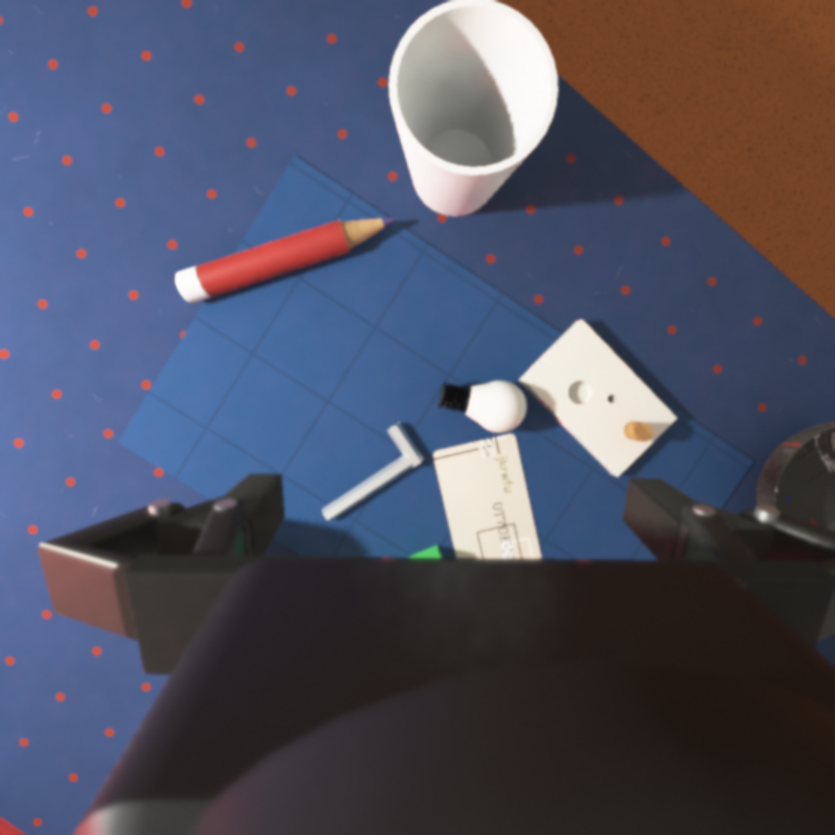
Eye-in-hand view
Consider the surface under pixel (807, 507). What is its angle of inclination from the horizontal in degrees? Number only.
0
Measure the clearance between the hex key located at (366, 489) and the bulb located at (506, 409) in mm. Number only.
27
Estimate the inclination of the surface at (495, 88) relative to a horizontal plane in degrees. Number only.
81
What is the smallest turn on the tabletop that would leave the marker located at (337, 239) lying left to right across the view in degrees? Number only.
18
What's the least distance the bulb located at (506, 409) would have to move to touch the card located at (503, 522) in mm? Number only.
9
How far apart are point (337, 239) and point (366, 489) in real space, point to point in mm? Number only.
151
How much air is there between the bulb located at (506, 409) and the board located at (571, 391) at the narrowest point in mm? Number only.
8
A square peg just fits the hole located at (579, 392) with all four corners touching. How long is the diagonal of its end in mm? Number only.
15
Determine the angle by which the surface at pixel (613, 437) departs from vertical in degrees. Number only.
90
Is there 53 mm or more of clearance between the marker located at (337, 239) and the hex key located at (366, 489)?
yes
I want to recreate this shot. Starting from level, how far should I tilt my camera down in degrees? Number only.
86
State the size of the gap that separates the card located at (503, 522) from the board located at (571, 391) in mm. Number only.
27
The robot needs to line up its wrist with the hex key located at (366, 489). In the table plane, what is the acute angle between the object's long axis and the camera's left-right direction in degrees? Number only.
34
